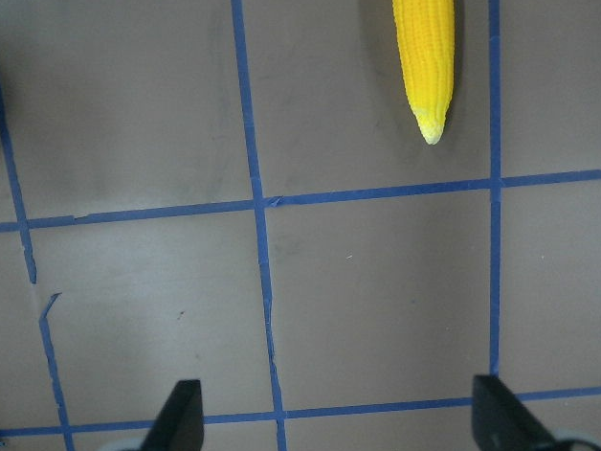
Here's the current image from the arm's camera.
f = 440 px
depth of point column 82, row 356	485 millimetres.
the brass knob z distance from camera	No brass knob in this image.
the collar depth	No collar in this image.
the corn depth value	377 millimetres.
